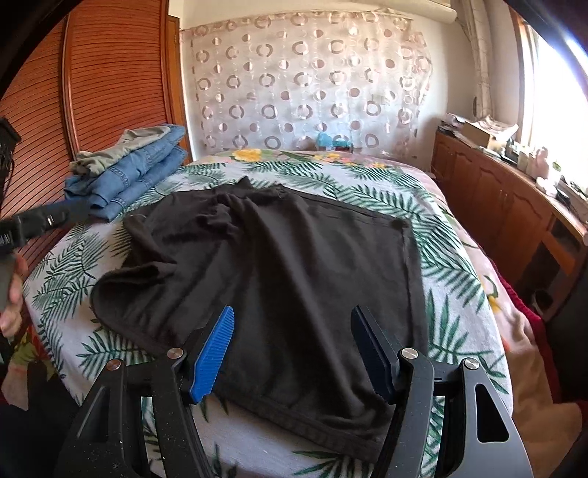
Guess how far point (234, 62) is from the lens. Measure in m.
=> Depth: 1.614 m.
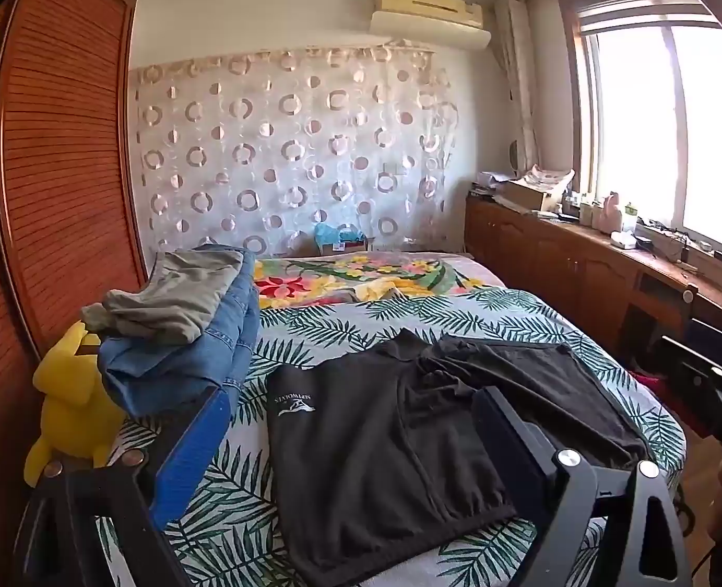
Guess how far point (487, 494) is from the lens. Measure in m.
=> Depth: 0.225 m.
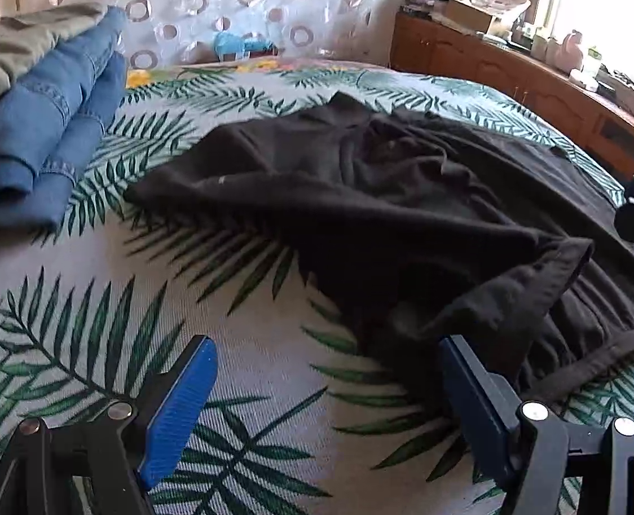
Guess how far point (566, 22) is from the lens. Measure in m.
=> Depth: 1.231 m.
